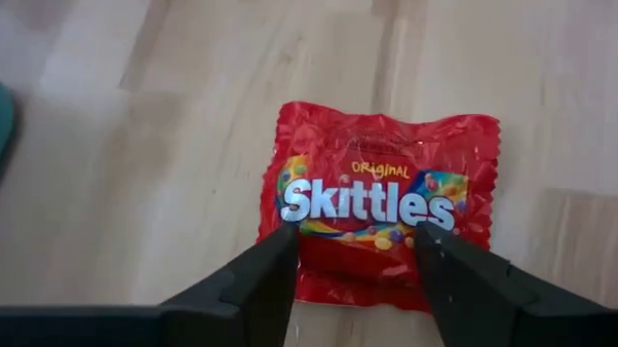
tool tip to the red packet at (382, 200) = 1.4 cm
